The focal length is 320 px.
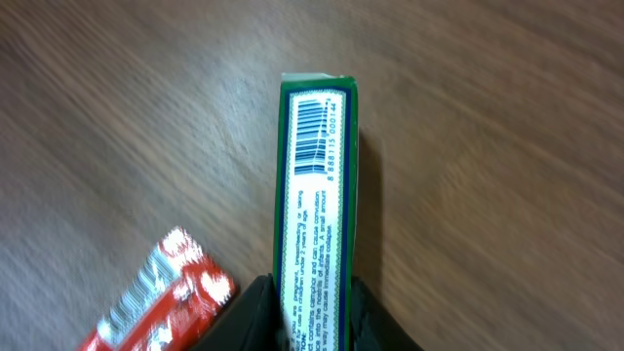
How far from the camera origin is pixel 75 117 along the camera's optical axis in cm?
14.3

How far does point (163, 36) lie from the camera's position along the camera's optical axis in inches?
5.87

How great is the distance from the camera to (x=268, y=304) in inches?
3.16

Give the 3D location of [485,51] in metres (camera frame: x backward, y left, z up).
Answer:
(-0.132, -0.074, 0.052)

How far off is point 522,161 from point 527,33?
5.7cm

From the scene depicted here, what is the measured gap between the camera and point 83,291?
0.404 ft

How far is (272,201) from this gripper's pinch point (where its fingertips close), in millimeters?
41

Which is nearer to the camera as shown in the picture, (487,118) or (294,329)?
(294,329)

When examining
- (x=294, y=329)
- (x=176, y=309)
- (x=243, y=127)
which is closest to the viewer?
(x=294, y=329)

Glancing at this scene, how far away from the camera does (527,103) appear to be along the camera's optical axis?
0.411 feet

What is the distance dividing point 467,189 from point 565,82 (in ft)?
0.201

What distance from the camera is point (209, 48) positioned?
14.5 centimetres

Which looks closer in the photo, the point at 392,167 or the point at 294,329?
the point at 294,329

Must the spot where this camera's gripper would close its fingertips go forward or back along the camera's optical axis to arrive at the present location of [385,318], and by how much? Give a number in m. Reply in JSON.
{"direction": "back", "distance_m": 0.028}

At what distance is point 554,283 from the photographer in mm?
109

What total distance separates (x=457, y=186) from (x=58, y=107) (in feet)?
0.584

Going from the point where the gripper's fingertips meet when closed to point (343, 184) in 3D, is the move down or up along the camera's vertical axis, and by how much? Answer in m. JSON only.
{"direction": "up", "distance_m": 0.032}

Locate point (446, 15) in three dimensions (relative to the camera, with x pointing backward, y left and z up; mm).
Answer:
(-138, -60, 70)

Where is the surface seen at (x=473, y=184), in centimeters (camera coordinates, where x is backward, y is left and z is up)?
(-12.0, -6.2, -0.4)

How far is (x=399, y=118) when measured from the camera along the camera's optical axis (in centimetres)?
12.9

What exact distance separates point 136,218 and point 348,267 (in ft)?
0.304

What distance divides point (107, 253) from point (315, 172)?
0.095m

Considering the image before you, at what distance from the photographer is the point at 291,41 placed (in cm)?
14.2

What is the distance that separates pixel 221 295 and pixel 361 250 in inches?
2.11

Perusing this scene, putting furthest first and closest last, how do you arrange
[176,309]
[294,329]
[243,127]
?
[243,127], [176,309], [294,329]

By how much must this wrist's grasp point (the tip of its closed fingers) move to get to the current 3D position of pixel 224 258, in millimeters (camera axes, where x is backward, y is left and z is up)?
(-26, 32, 2)

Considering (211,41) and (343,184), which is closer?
(343,184)
